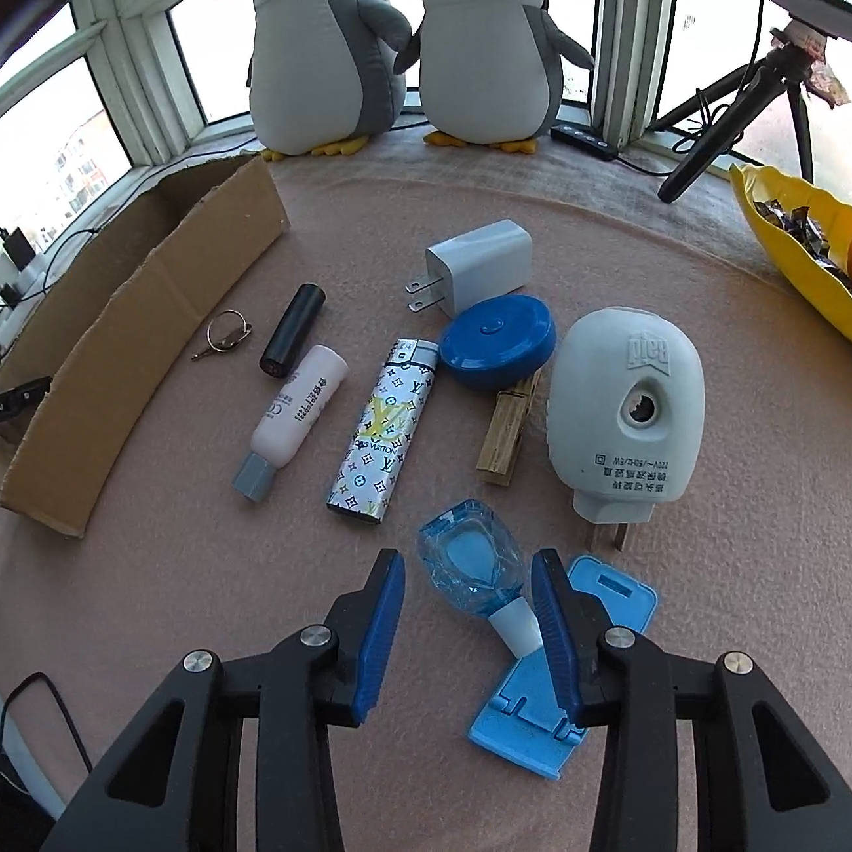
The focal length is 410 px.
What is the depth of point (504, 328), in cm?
15.9
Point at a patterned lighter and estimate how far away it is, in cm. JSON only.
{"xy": [387, 426], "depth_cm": 15.6}
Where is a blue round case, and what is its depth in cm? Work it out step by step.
Position in the image: (498, 341)
Opposite edges: (448, 373), (549, 311)
Span in the image = √((549 − 448)² + (373 − 311)²) = 119 px
Physical span ≈ 4.9 cm
Depth = focal length × physical span ÷ span in the image = 410 × 4.9 ÷ 119 = 16.9 cm
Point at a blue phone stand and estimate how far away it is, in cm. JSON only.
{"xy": [624, 604], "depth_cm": 12.8}
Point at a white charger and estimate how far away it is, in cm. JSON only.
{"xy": [485, 266], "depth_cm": 16.8}
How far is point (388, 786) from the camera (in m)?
0.108
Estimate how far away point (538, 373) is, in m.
0.167
